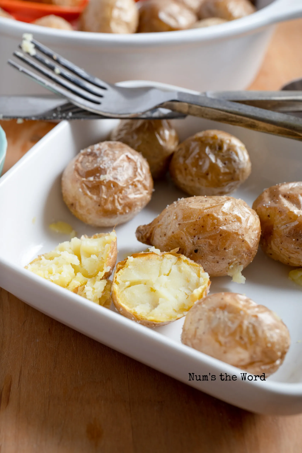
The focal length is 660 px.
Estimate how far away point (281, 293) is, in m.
0.34
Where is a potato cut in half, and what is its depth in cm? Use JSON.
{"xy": [158, 287], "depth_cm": 31.0}
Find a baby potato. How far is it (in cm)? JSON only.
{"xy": [207, 232], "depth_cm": 32.4}
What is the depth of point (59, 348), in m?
0.31
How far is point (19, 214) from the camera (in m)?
0.35
